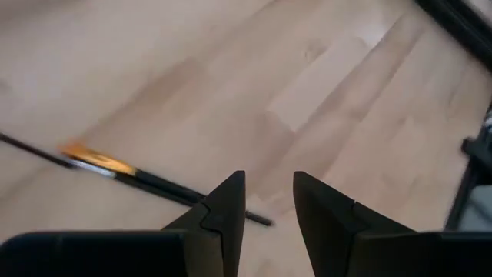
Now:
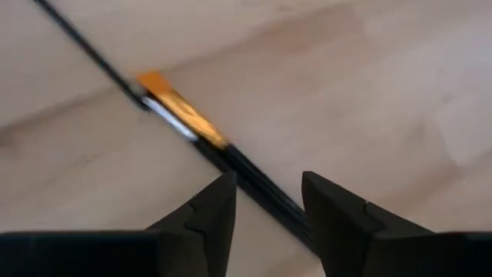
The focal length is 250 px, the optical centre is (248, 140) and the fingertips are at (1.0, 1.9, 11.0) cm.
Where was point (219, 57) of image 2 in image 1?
[114, 119]
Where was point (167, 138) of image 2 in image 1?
[96, 181]
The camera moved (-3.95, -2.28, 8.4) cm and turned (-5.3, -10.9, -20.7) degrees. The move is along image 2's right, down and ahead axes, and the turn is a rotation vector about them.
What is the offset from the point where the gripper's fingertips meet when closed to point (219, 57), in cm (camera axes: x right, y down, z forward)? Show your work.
In image 1: (114, 119)
Lens distortion: small
Without the rotation = (114, 119) rotated by (5.3, 10.9, 20.7) degrees = (186, 63)
Shift in x = 186 - 219 = -33 px
Pixels from centre = 186 - 248 = -62 px
Depth = (focal length * move right - pixels from centre * move ahead) / shift = (250 * (-3.95) - (-62) * 8.4) / (-33) = (-987.5 - (-520.8)) / (-33) = -466.7 / (-33) = 14.1 cm
Right of the camera = (x - centre x) * depth / focal length = (219 - 248) * 14.1 / 250 = -1.6 cm
Down from the camera = (y - centre y) * depth / focal length = (57 - 140) * 14.1 / 250 = -4.7 cm
Offset = (right, down, depth) - fingertips = (-1.6, -4.7, 14.1) - (1.0, 1.9, 11.0) = (-2.6, -6.6, 3.1) cm
Between the fingers? no
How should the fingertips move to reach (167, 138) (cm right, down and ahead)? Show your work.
In image 1: (96, 181)
Lens distortion: small
Without the rotation = (96, 181) rotated by (5.3, 10.9, 20.7) degrees = (154, 112)
Shift in y = 112 - 138 = -26 px
Pixels from centre = 112 - 140 = -28 px
Depth = (focal length * move down - pixels from centre * move ahead) / shift = (250 * (-2.28) - (-28) * 8.4) / (-26) = (-570 - (-235.2)) / (-26) = -334.8 / (-26) = 12.9 cm
Right of the camera = (x - centre x) * depth / focal length = (167 - 248) * 12.9 / 250 = -4.2 cm
Down from the camera = (y - centre y) * depth / focal length = (138 - 140) * 12.9 / 250 = -0.1 cm
Offset = (right, down, depth) - fingertips = (-4.2, -0.1, 12.9) - (1.0, 1.9, 11.0) = (-5.2, -2.0, 1.9) cm
Between the fingers? no
